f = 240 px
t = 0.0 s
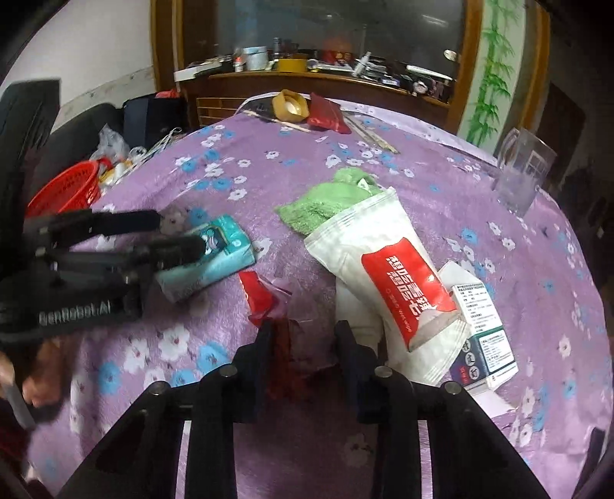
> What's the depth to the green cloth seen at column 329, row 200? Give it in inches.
6.1 inches
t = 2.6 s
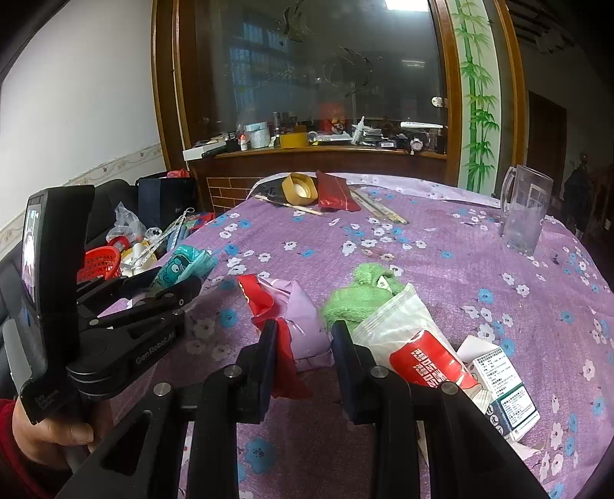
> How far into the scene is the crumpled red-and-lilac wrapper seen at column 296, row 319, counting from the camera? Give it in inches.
4.5 inches
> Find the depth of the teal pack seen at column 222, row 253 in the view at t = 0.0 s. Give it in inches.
6.4 inches
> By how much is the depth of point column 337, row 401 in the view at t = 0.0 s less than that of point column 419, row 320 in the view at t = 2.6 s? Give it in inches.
0.9 inches
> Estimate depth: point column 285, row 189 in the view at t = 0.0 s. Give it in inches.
9.9 inches
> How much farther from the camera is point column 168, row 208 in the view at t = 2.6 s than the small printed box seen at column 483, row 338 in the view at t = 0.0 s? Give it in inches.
36.5 inches
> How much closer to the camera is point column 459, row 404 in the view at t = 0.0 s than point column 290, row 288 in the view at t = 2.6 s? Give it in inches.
3.1 inches
